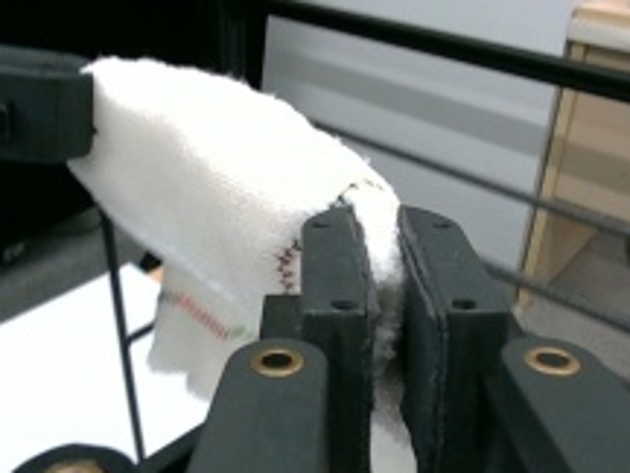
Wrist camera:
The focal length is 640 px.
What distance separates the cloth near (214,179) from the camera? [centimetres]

13.5 cm.

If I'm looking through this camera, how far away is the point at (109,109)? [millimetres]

166 mm.

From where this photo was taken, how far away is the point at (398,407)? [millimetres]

97 mm.

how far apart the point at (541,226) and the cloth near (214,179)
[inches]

56.3 in.

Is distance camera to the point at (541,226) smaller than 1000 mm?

No.

